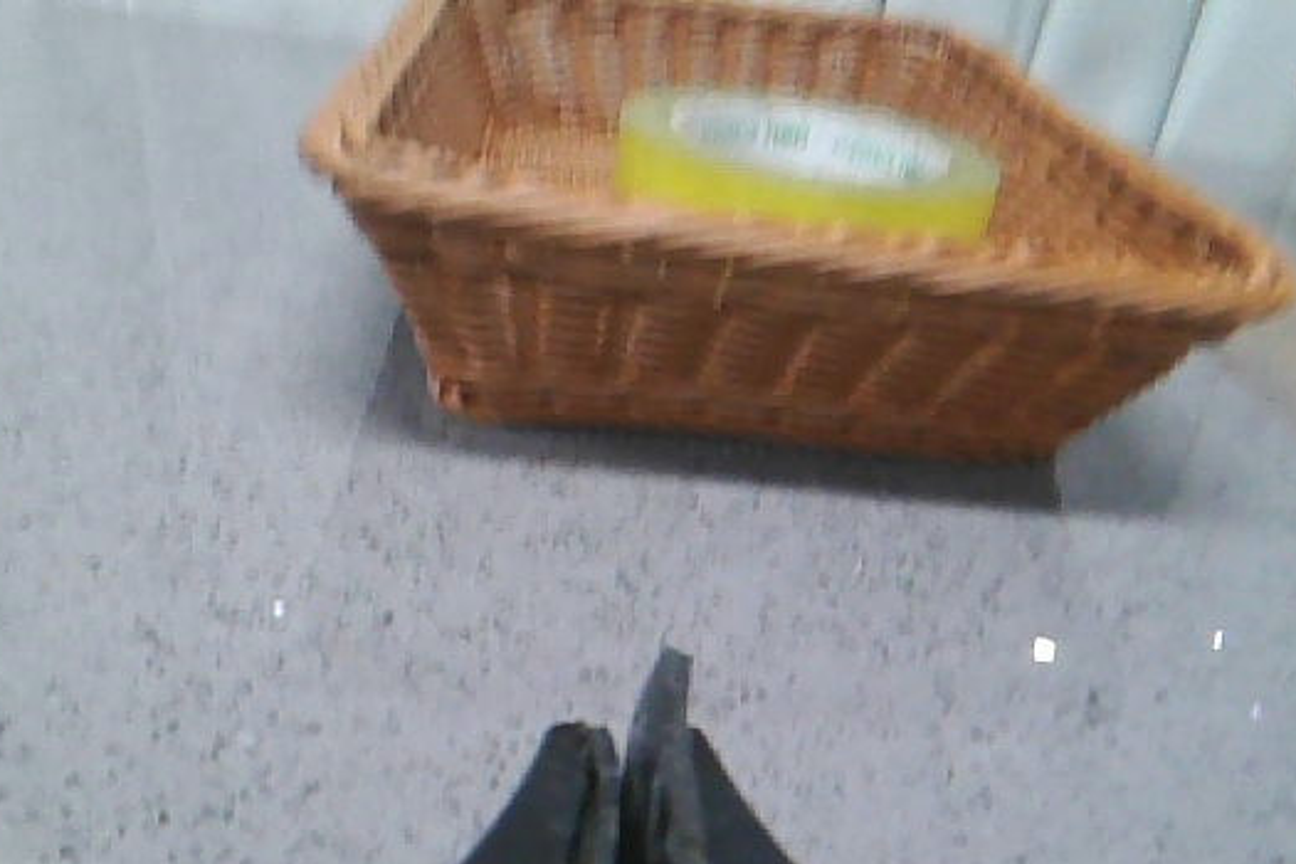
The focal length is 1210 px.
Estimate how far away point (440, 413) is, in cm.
31.7
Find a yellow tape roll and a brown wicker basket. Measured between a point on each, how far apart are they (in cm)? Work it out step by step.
Yellow tape roll: at (697, 149), depth ≈ 32.1 cm
Brown wicker basket: at (566, 302), depth ≈ 27.8 cm
Difference in the image plane ≈ 5.8 cm
Depth difference = 32.1 - 27.8 = 4.3 cm
Distance = √(difference in the image plane² + depth difference²) = √(5.8² + 4.3²) = 7.2 cm
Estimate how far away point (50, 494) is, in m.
0.261
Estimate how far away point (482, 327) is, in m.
0.288
